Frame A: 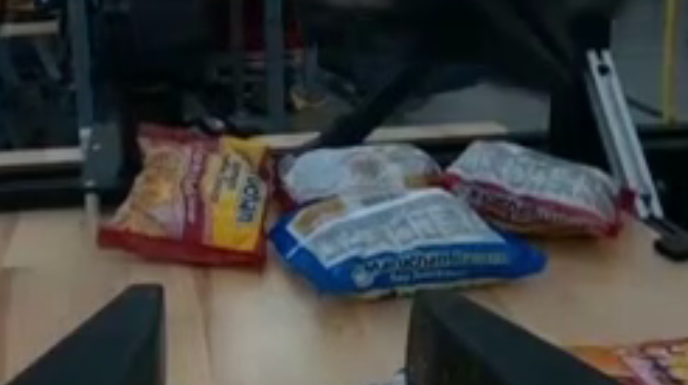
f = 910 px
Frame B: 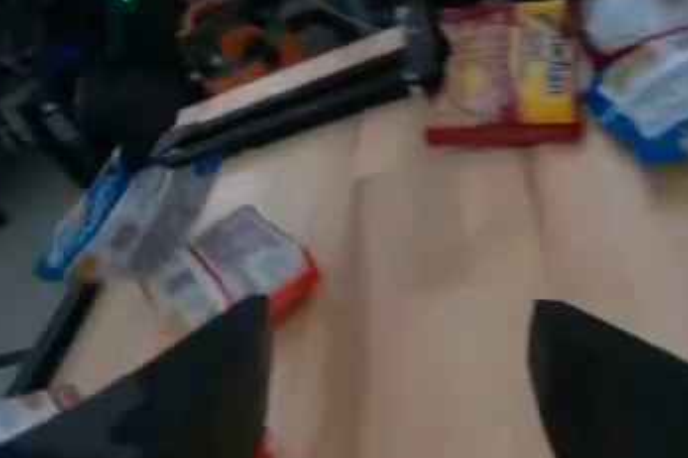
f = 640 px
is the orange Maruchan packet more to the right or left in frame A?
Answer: left
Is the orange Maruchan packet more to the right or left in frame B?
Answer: right
